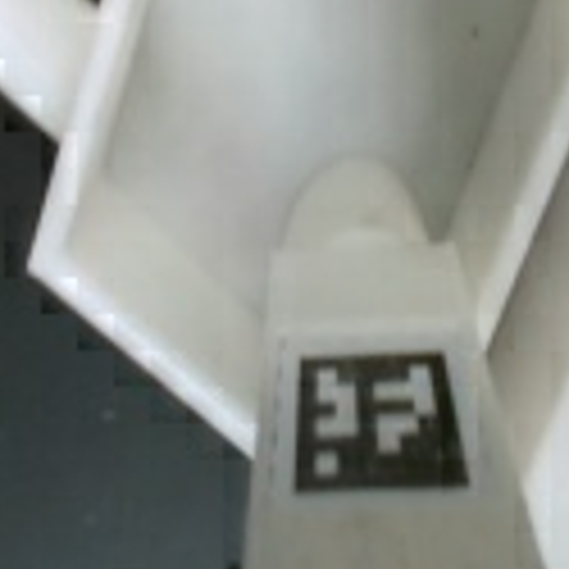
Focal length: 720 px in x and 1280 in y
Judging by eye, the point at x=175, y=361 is 12.7 cm from the camera.
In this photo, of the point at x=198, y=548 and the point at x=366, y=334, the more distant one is the point at x=198, y=548.
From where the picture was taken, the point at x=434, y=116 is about 14.3 cm away.
